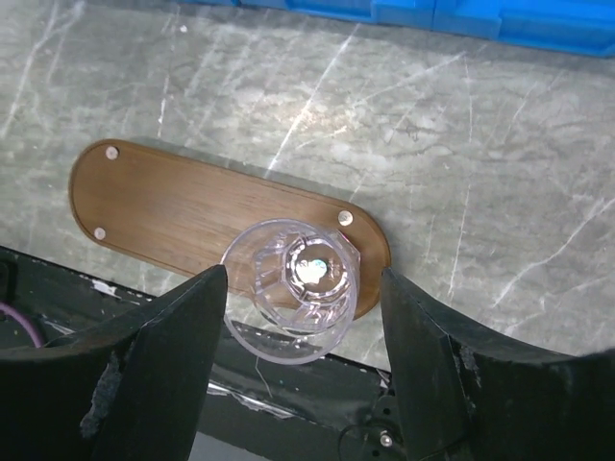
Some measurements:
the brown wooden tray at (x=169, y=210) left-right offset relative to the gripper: left: 12 centimetres
